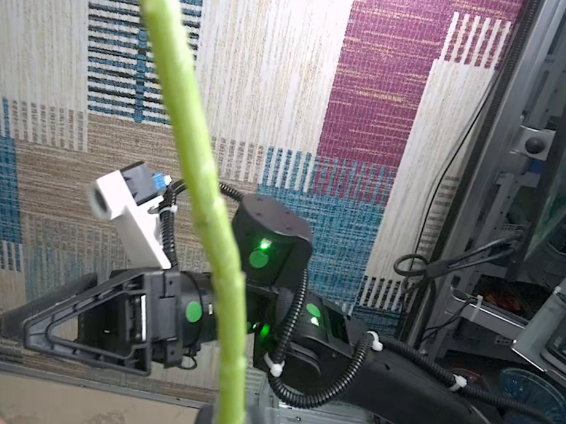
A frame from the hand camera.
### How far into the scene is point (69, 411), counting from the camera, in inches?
28.4

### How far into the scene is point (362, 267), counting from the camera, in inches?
29.4

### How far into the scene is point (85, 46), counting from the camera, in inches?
22.1

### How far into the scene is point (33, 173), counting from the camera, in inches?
25.3

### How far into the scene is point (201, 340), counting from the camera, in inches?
13.4

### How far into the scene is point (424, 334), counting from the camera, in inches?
30.1

